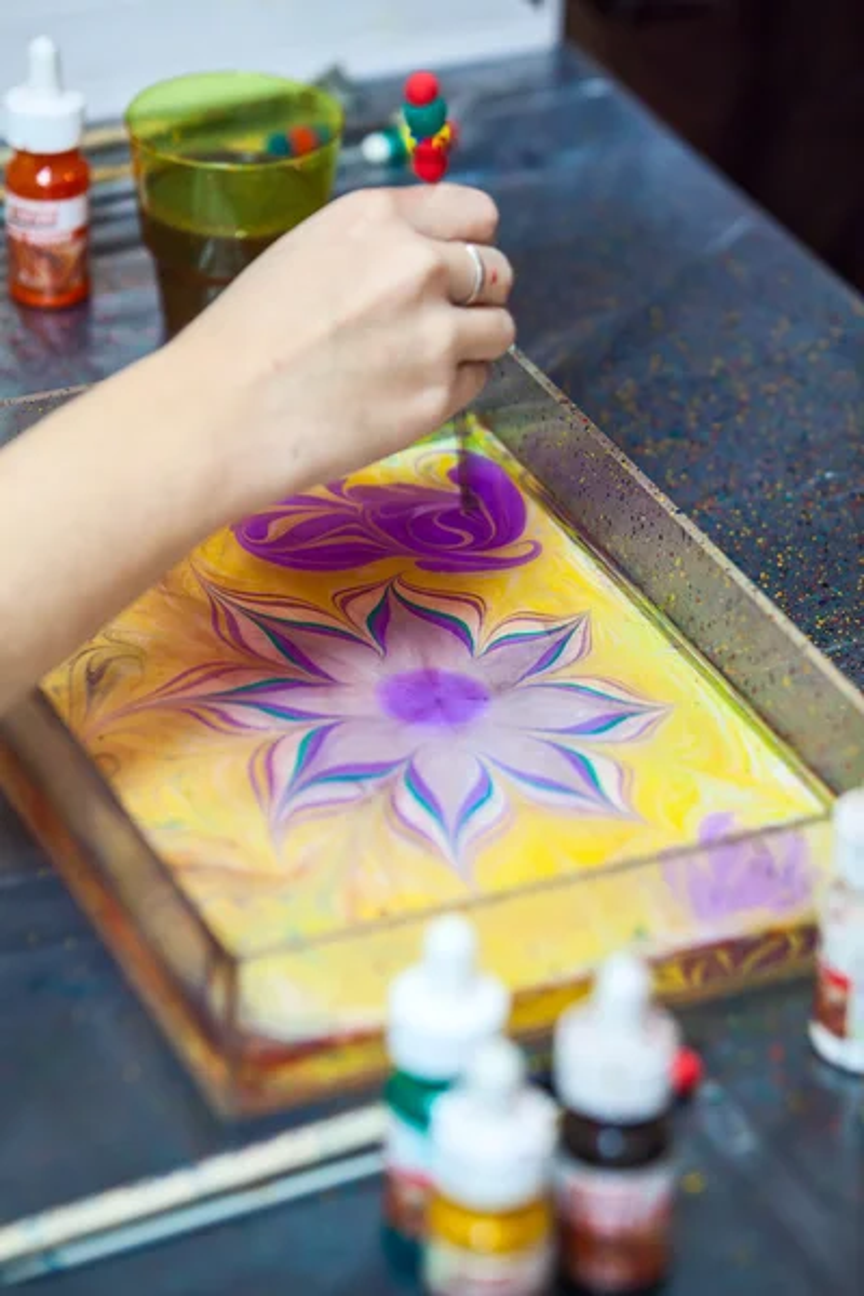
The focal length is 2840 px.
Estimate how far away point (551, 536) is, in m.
0.96
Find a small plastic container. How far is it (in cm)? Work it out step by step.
Position in the image: (616, 1132)
Edges: (612, 1292), (621, 955)
Apparent size = sqrt((621 - 612)**2 + (1292 - 955)**2) = 337 px
Physical size ~ 8.0 cm
Depth = focal length * physical size / apparent size = 2840 * 8.0 / 337 = 67.4 cm
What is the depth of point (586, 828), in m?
0.82
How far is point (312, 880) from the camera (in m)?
0.80
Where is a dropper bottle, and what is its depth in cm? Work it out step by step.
Position in the image: (428, 1065)
Edges: (394, 1256), (463, 919)
Apparent size = sqrt((463 - 394)**2 + (1256 - 919)**2) = 344 px
Physical size ~ 8.3 cm
Depth = focal length * physical size / apparent size = 2840 * 8.3 / 344 = 68.5 cm
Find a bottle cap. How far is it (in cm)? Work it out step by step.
Position in the image: (493, 1135)
Edges: (489, 1210), (500, 1040)
Apparent size = sqrt((500 - 489)**2 + (1210 - 1040)**2) = 170 px
Physical size ~ 4.0 cm
Depth = focal length * physical size / apparent size = 2840 * 4.0 / 170 = 66.8 cm
